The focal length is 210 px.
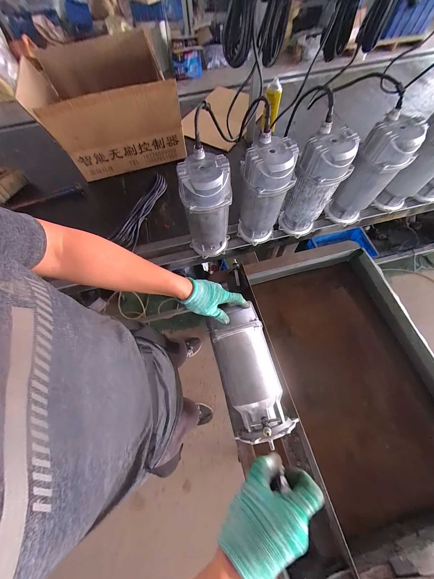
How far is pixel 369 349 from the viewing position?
69.1cm

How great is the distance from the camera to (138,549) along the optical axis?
3.286 feet

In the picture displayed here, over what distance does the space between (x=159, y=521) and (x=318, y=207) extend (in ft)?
5.353

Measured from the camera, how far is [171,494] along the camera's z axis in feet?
3.721

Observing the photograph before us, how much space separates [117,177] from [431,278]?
2142 millimetres

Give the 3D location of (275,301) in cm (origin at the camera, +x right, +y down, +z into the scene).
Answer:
(23.1, 4.5, 81.2)

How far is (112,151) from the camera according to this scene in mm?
856

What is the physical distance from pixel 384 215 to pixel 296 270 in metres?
0.422

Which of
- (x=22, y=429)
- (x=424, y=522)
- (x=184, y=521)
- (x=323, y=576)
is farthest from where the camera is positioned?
(x=184, y=521)

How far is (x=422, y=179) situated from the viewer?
66.4cm

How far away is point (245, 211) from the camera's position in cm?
64.9

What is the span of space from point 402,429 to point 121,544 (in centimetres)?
136.8

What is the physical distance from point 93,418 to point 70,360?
75 millimetres

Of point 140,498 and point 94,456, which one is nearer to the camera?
point 94,456

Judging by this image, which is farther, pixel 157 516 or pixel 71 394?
pixel 157 516

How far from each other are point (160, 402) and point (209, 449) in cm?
107.2

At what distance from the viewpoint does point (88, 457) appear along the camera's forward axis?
0.222 metres

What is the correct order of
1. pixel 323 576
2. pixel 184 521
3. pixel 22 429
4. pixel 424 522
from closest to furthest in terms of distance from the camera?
pixel 22 429, pixel 323 576, pixel 424 522, pixel 184 521

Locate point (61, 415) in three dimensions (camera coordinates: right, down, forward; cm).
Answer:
(-15.6, 12.6, 20.8)

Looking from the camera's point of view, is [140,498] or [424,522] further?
[140,498]

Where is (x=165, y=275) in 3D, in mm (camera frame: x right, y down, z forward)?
(-101, -28, 410)

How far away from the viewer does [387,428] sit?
61.5 centimetres

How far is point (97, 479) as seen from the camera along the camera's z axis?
22.4 centimetres
